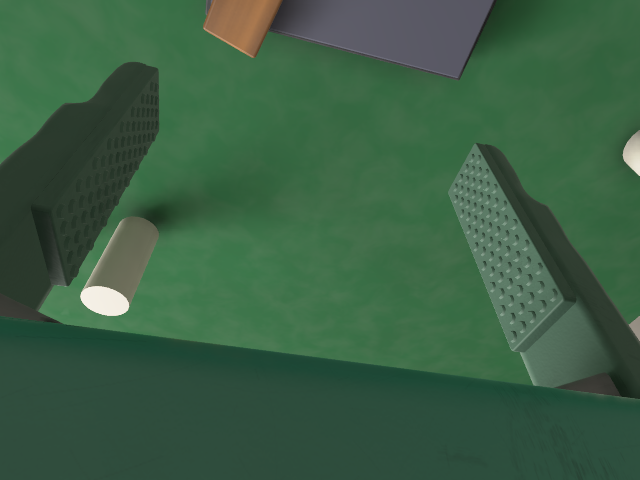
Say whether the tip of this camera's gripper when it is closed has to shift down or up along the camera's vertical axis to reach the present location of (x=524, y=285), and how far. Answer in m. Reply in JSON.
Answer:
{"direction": "down", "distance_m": 0.047}

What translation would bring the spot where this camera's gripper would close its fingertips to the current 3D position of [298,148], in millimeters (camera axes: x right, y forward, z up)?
(-28, 397, 83)

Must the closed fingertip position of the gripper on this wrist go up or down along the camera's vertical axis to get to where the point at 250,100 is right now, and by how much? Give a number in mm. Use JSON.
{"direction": "up", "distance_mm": 131}

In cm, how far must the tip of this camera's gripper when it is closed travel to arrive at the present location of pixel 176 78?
40.3

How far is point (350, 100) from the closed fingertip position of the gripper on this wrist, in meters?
0.38

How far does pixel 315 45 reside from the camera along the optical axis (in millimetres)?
455

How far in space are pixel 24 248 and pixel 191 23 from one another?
0.44 meters

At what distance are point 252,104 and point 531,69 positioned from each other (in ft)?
1.06

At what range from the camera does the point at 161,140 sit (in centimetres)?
53.1

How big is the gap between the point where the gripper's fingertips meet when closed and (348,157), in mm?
415

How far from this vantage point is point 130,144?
11.0 centimetres

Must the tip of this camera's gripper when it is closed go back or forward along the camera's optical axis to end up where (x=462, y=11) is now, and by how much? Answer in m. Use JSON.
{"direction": "forward", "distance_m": 0.239}

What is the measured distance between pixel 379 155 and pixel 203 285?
37.5 centimetres

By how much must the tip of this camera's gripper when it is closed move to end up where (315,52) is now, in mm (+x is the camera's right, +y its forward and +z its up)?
(-5, 318, 172)

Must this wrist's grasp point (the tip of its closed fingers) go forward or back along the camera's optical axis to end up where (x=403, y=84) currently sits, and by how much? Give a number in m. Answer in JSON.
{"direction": "forward", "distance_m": 0.342}

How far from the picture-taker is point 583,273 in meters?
0.10

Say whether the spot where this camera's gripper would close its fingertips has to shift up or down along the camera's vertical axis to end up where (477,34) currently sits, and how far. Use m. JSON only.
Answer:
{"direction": "up", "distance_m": 0.159}

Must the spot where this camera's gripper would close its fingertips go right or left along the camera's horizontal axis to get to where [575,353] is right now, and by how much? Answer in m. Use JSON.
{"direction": "right", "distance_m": 0.056}

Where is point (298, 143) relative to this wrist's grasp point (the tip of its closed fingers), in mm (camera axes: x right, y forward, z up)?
(-27, 393, 89)

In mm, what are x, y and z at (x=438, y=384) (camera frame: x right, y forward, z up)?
(15, 52, -18)
